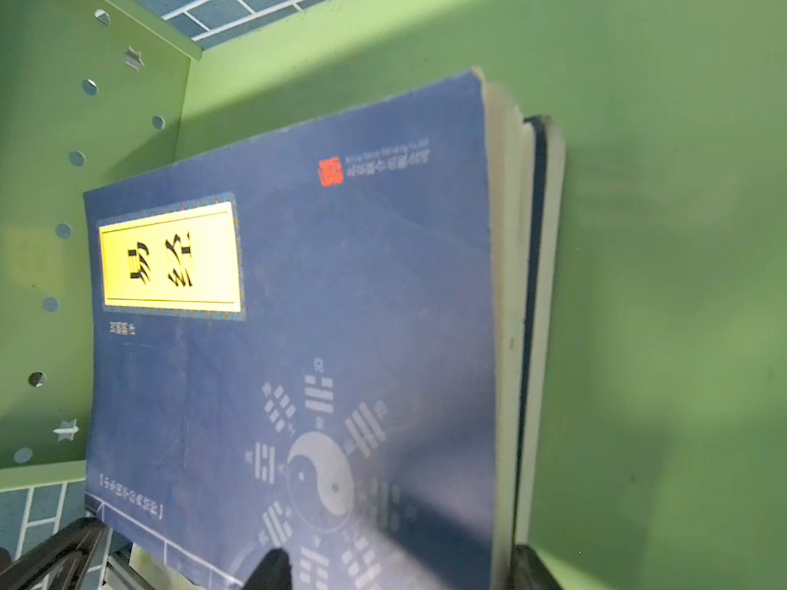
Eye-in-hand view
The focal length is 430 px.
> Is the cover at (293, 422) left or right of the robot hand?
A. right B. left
B.
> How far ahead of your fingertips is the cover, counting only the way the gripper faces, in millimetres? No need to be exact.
25 mm
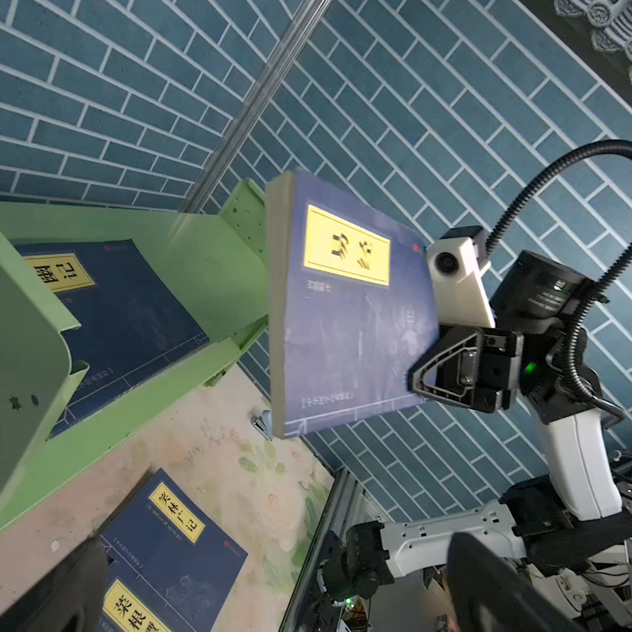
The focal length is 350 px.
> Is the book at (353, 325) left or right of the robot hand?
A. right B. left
A.
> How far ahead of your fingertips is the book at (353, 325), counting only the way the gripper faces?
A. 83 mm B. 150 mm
B.
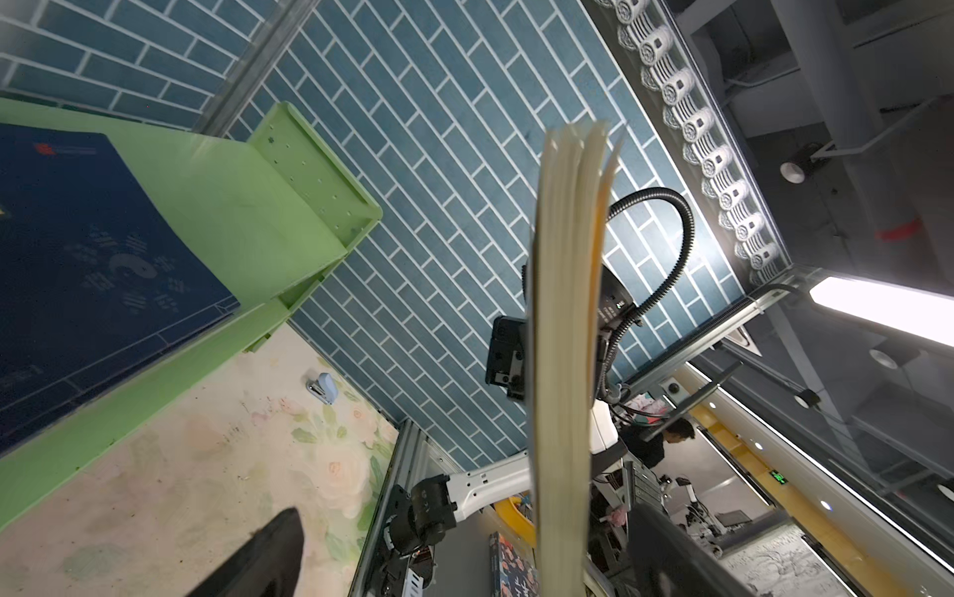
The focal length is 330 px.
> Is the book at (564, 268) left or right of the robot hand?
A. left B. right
B.
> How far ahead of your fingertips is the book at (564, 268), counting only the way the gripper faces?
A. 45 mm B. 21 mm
B.
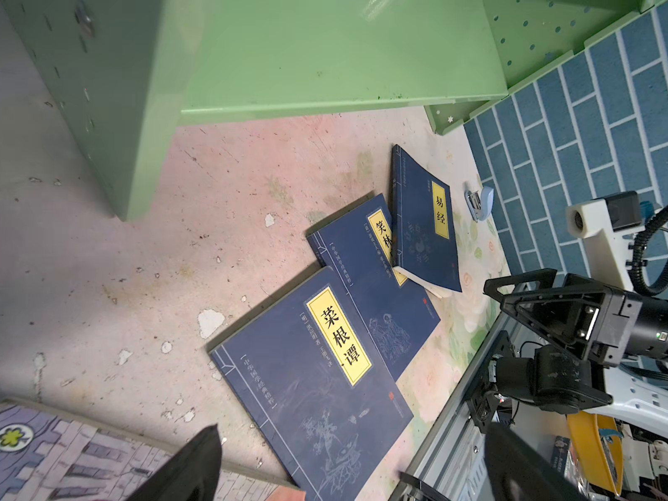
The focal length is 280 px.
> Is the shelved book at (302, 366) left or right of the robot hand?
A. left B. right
A.
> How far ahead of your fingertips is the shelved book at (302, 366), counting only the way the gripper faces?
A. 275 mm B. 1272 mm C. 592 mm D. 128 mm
D.
